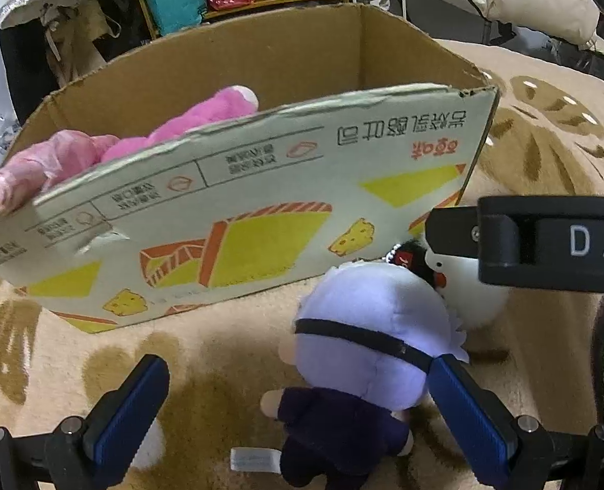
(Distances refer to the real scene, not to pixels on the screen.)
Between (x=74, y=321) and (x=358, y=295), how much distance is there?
0.161 m

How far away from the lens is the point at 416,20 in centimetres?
107.3

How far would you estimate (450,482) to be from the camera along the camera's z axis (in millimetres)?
103

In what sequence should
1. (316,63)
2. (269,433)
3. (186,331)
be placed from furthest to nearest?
(316,63) → (186,331) → (269,433)

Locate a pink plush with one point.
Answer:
(201, 120)

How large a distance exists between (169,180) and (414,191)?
10.5 cm

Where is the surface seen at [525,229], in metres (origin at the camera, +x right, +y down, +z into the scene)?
(0.057, -0.005, 0.066)

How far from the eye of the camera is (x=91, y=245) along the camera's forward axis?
107 mm

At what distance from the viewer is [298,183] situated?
0.380ft

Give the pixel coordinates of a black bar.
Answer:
(583, 245)

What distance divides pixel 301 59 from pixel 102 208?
180 mm

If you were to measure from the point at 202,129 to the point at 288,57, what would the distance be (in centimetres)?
15.7

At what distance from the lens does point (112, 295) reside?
0.139m

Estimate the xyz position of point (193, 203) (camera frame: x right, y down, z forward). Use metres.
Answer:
(-0.039, -0.015, 0.108)

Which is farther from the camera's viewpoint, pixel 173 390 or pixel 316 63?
pixel 316 63

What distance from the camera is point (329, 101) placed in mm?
90

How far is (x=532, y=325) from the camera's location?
0.144m

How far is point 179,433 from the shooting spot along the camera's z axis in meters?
0.129

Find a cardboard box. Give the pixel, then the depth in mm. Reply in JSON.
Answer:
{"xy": [252, 210], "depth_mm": 121}

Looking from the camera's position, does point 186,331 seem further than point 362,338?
Yes
